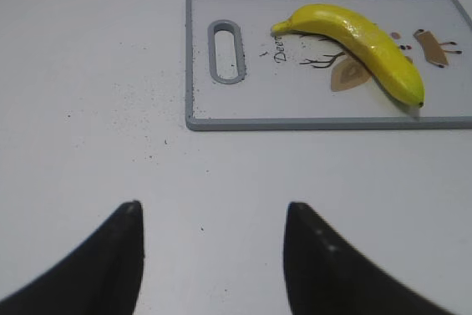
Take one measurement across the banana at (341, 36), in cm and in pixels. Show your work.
True span ≈ 16.0 cm
Endpoints: (294, 12), (421, 79)
Span in pixels = √((421 - 294)² + (79 - 12)²) = 144 px
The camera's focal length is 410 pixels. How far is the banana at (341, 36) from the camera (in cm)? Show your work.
Depth = focal length × true span / span in pixels = 410 × 16.0 / 144 = 45.6 cm
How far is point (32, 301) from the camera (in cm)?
7.0
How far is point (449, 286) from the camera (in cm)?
31.9
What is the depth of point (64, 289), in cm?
7.4
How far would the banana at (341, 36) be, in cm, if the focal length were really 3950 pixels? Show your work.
Depth = focal length × true span / span in pixels = 3950 × 16.0 / 144 = 438.9 cm
